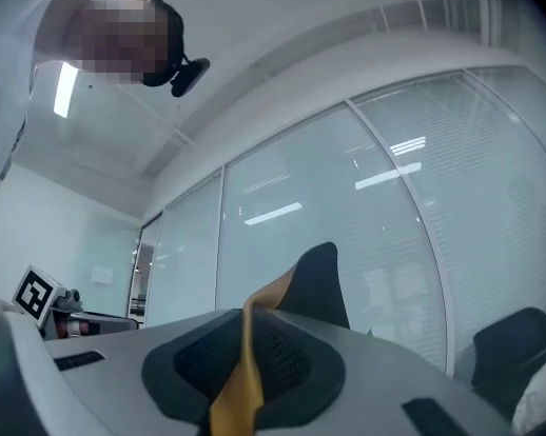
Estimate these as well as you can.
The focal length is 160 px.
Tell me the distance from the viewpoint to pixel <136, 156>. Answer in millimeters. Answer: approx. 2048 millimeters
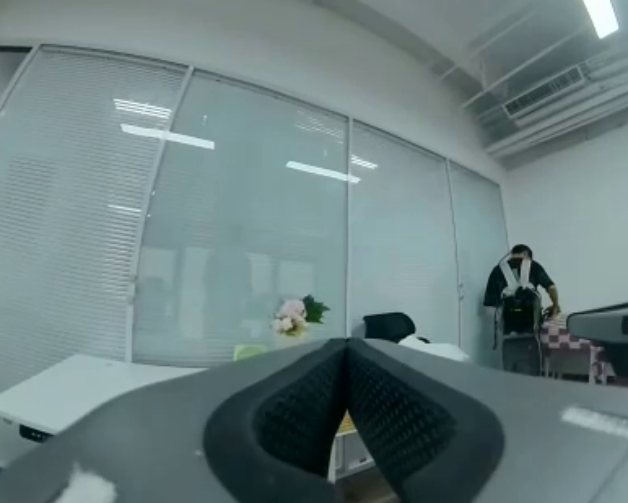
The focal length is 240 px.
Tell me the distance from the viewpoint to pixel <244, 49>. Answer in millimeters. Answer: approx. 1254 millimeters
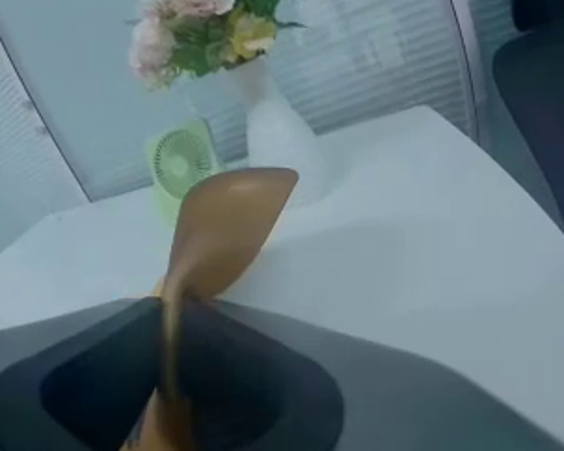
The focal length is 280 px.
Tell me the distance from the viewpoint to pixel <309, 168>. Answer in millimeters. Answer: approx. 363 millimeters
